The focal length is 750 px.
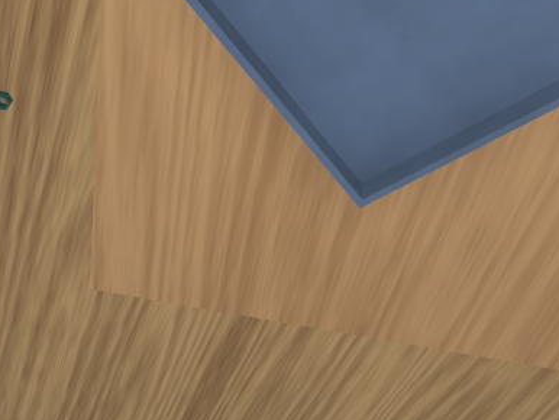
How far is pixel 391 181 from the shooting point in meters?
0.437

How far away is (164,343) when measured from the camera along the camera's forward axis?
56.7 cm

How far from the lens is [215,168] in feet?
1.504

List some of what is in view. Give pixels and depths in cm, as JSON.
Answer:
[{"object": "tray", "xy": [468, 29], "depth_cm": 38.9}]

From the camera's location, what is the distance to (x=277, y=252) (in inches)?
19.68

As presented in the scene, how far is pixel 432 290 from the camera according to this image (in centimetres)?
51.4

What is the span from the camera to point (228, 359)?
1.885ft

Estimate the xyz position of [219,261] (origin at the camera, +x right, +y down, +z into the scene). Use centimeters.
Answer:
(-4.1, 3.5, 50.8)

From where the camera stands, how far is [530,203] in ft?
1.515

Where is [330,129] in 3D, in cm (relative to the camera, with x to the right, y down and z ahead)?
(3.0, -4.6, 43.2)

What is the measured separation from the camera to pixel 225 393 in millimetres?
601
